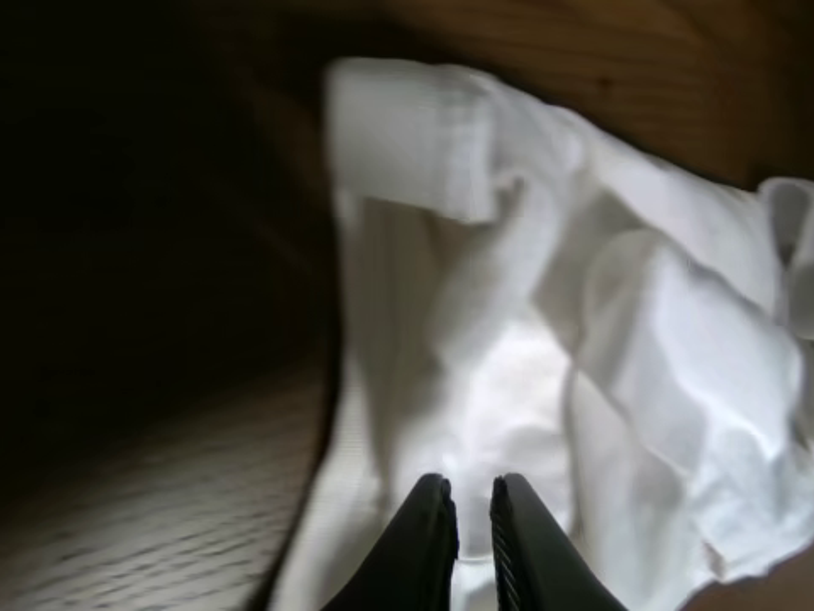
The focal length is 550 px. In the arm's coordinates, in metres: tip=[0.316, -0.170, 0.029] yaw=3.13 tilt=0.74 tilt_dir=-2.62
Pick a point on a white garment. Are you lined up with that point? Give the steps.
White garment: at (577, 325)
Where the gripper would land, going straight down: (387, 451)
Error right in the picture ≈ 0.050 m
Error up in the picture ≈ 0.025 m
Picture right, in the arm's axes = (cos(yaw), sin(yaw)) = (cos(3.13), sin(3.13)) = (-1.000, 0.012)
Picture up, in the arm's axes = (-sin(yaw), cos(yaw)) = (-0.012, -1.000)
Move = error right · picture right + error up · picture up = 0.050 · (-1.000, 0.012) + 0.025 · (-0.012, -1.000) = (-0.050, -0.024) m
Goal = tip + move = (0.316, -0.170) + (-0.050, -0.024) = (0.266, -0.194) m
Length of the move = √((-0.050)² + (-0.024)²) = 0.055 m
Lined up (within 0.02 m)? 0.055 ≥ 0.02, so no
